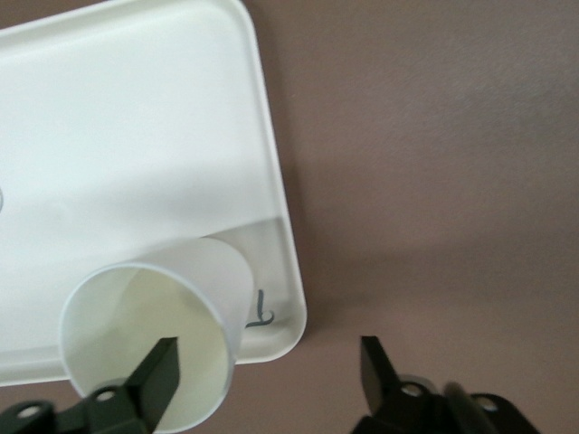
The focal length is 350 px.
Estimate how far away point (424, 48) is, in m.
0.186
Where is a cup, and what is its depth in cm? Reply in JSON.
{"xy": [210, 297], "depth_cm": 14.1}
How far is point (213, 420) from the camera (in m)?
0.249
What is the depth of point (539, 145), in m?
0.189
